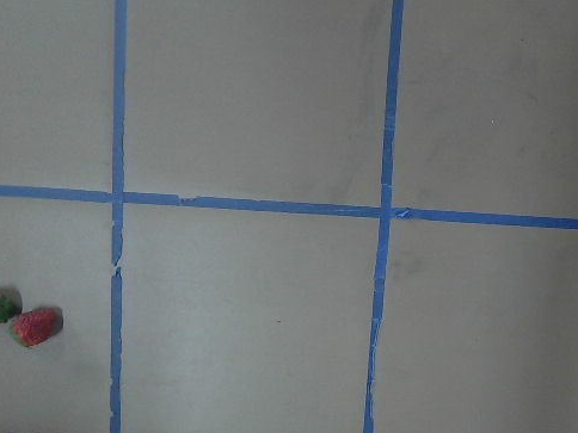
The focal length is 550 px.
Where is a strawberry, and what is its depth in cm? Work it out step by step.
Position in the image: (30, 328)
Edge pixels: (30, 311), (40, 342)
Size in pixels = √((40 − 30)² + (342 − 311)²) = 33 px
Real size ≈ 2.9 cm
Distance = focal length × real size / size in pixels = 550 × 2.9 / 33 = 48.3 cm
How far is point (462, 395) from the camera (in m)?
0.544
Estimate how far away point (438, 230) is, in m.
0.521
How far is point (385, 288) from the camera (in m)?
0.526
